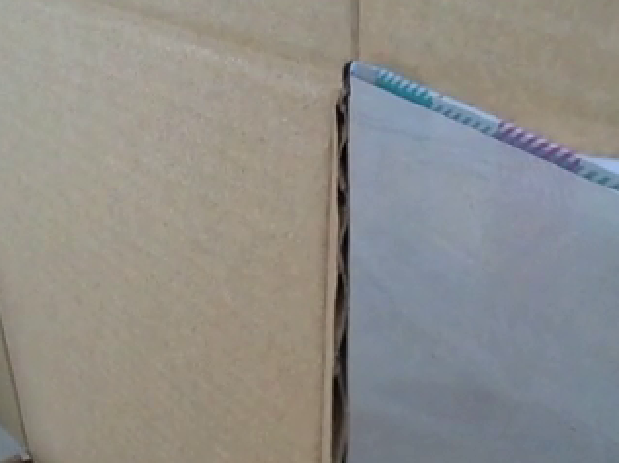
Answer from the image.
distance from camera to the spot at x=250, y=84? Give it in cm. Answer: Roughly 8.8 cm.
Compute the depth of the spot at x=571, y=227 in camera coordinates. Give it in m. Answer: 0.481 m from the camera.
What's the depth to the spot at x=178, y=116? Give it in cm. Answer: I'd estimate 10.2 cm.
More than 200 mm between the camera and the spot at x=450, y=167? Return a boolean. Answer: true
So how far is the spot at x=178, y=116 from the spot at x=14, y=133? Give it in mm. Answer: roughly 67 mm
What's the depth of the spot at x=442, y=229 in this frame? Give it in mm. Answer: Somewhere near 482 mm.
